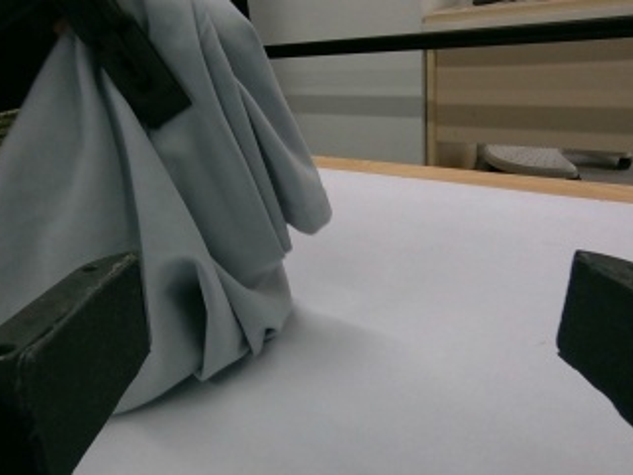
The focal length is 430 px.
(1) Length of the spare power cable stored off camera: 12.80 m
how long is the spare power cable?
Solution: The spare power cable is 12.80 m long.
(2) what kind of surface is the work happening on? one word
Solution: table
(3) Quick one: pixel (x=533, y=131) nearer the lens than pixel (x=64, y=452)?
Solution: Nope.
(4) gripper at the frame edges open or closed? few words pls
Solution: open, jaws apart
(5) Depth reading at pixel (x=450, y=278), in centimeters? Digits only.
Solution: 32.2
(6) Is the garment located at (x=163, y=179) at less than 10 centimeters from the camera?
Solution: Nope.
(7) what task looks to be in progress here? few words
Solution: handling or folding fabric
